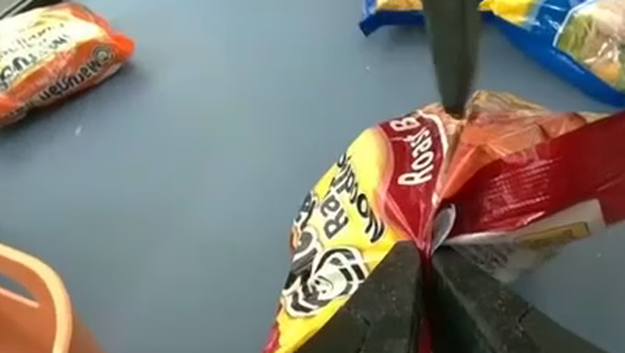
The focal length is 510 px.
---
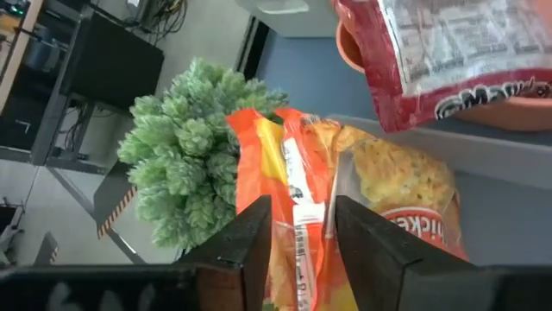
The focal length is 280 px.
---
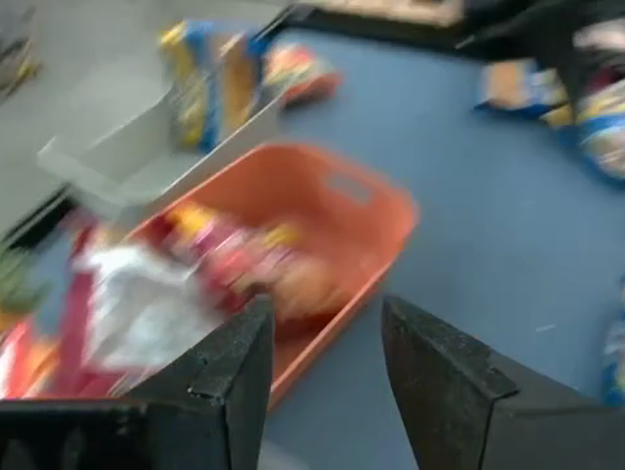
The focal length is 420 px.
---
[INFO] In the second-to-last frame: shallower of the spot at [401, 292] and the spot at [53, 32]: The spot at [401, 292].
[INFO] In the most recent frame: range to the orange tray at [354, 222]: 35.3cm.
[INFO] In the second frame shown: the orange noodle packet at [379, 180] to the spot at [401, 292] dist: 7.1cm.
